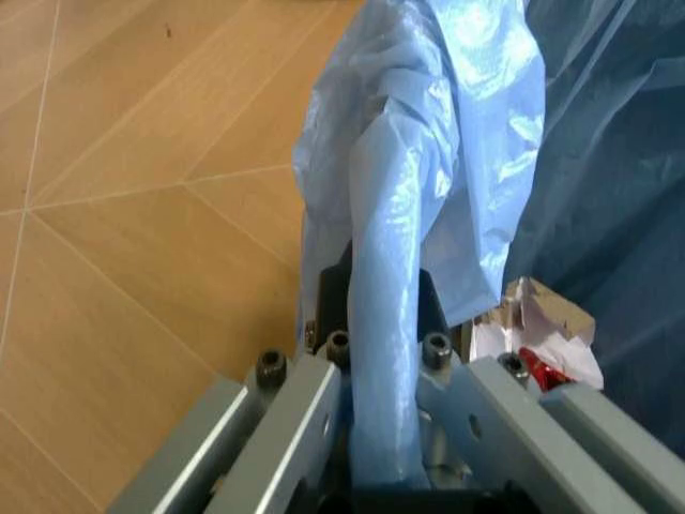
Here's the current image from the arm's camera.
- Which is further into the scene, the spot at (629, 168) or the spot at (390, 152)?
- the spot at (629, 168)
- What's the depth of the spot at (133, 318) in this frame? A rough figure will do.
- about 17 in
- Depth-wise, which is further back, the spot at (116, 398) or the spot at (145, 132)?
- the spot at (145, 132)
